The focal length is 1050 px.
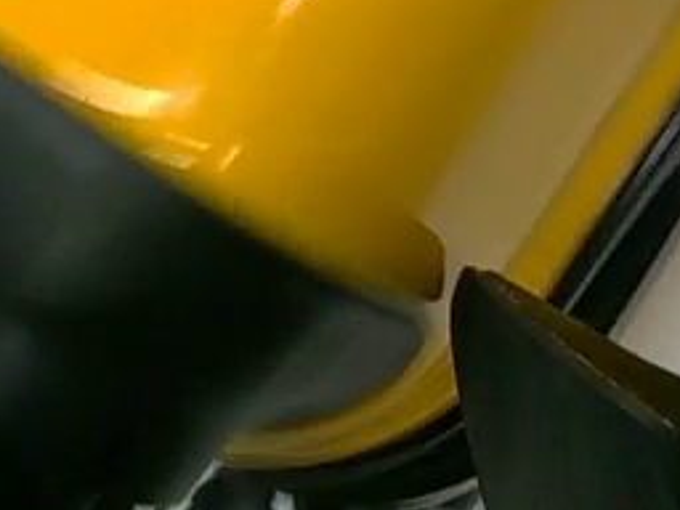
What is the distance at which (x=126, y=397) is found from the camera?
0.130m

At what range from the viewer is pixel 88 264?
122mm

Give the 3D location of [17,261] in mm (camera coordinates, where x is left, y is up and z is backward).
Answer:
(39, -1, -124)

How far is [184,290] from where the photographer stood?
124 millimetres

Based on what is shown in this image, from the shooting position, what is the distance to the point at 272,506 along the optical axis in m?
0.294

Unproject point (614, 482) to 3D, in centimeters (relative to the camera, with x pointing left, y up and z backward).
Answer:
(-2.4, -2.0, -9.9)

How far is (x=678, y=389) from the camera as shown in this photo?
4.12 inches

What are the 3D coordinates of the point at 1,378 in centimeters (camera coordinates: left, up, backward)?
(4.3, -1.6, -13.1)

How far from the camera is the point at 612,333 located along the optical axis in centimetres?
31.9

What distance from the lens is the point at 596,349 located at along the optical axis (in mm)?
118

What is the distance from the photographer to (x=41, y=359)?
0.421 feet

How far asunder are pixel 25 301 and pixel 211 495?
190mm

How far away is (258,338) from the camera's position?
12.9 centimetres

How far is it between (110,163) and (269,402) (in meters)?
0.040
